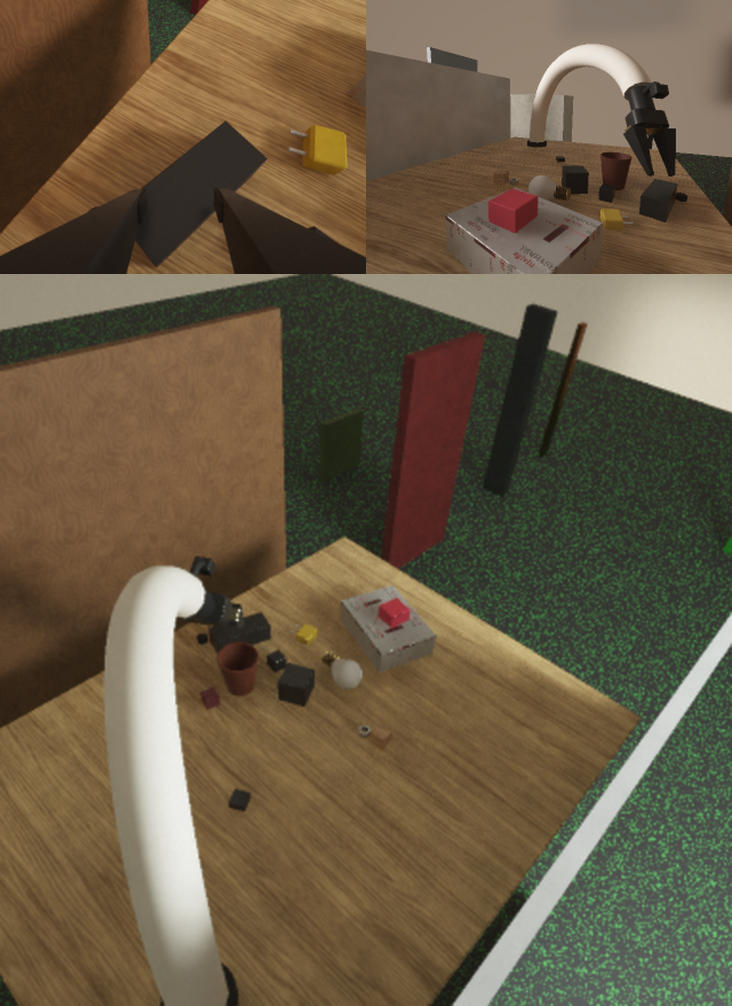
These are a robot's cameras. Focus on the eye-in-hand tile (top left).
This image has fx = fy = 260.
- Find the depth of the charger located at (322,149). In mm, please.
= 224
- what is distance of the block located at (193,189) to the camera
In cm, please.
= 18.0
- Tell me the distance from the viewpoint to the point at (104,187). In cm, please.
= 21.4
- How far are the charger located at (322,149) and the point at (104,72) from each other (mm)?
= 525
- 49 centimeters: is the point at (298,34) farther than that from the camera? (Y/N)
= N.
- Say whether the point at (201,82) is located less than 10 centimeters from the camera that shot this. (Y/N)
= N.
